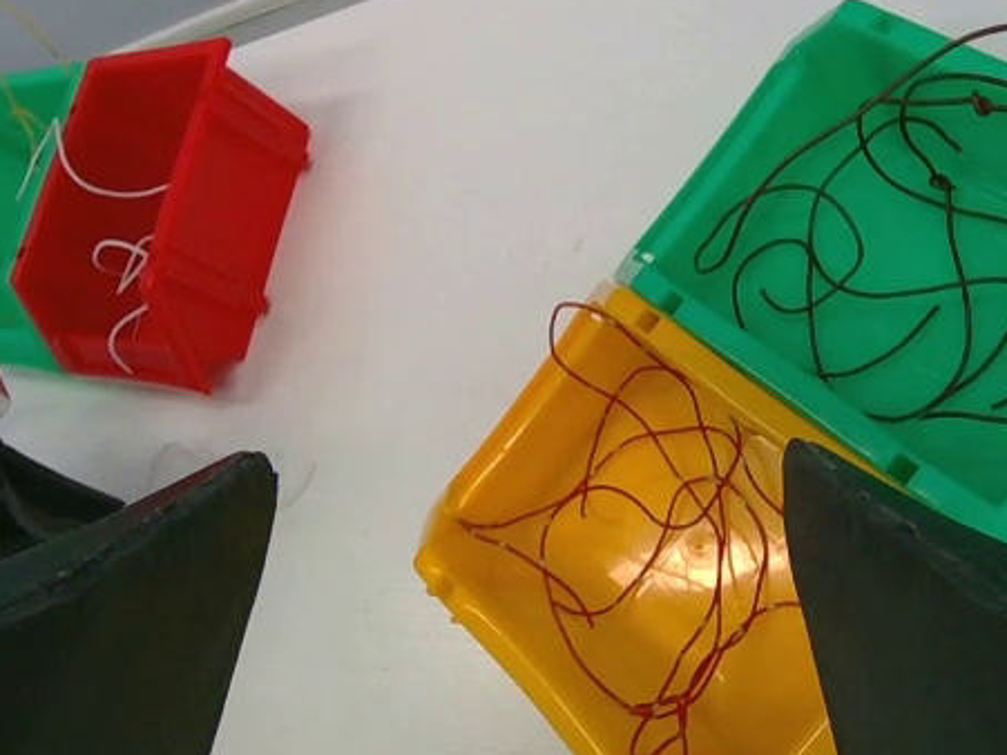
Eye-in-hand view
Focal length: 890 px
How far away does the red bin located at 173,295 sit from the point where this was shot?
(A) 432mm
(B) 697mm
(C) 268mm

(A)

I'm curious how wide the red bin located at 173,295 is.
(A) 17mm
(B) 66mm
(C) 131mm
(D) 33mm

(C)

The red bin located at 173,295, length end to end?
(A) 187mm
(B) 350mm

(A)

